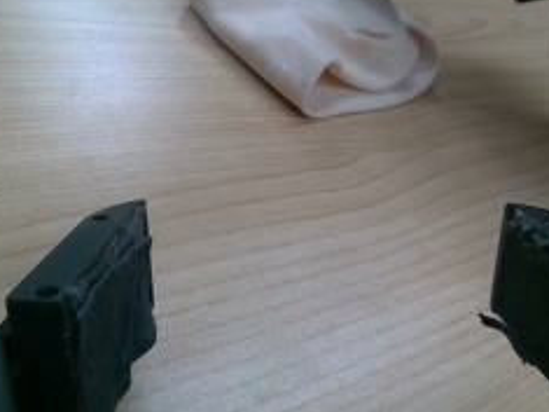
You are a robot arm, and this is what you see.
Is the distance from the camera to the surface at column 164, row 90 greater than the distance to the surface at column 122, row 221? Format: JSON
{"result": true}
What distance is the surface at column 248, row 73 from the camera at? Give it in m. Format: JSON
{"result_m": 0.201}
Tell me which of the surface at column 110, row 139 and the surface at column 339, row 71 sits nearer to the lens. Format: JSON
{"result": "surface at column 110, row 139"}
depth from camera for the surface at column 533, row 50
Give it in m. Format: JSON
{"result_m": 0.306}
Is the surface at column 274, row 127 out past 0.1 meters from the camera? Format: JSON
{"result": true}
